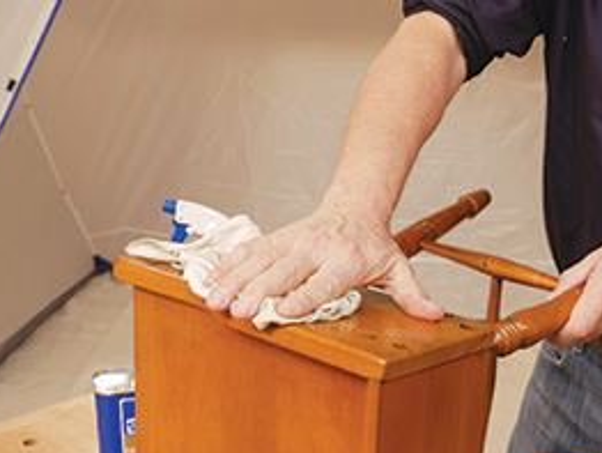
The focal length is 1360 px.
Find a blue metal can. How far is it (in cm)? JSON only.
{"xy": [118, 451], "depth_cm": 135.0}
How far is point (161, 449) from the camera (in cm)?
125.8
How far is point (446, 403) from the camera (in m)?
1.14
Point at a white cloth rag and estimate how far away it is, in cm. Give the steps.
Position in the image: (214, 251)
Opposite edges: (136, 240), (348, 316)
Size in the image = sqrt((348 - 136)^2 + (316 - 240)^2) = 225 px
True size ≈ 20.6 cm
Depth = focal length * true size / size in the image = 1360 * 20.6 / 225 = 124.5 cm
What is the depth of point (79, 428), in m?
1.59
